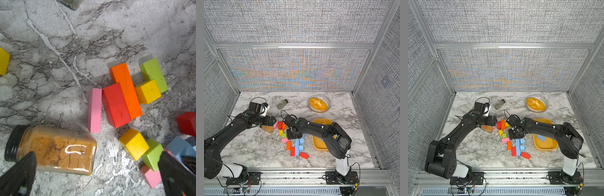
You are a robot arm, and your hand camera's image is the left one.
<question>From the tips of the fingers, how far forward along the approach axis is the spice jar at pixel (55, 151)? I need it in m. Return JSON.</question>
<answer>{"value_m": 0.039}</answer>
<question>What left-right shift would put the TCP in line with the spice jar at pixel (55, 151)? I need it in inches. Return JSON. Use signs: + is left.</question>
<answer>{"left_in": 1.9}</answer>
